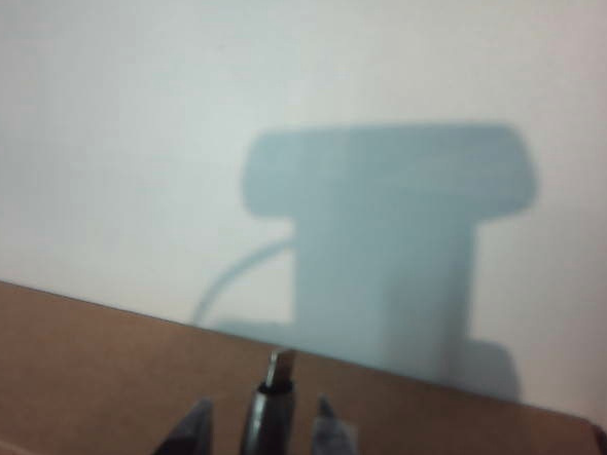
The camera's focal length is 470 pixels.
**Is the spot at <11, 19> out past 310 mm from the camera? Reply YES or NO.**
NO

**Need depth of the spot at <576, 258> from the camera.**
approximately 125 mm

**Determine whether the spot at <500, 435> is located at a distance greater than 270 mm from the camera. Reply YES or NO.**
NO

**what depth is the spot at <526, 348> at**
approximately 136 mm

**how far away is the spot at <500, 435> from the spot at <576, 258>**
approximately 52 mm

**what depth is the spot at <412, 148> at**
approximately 132 mm

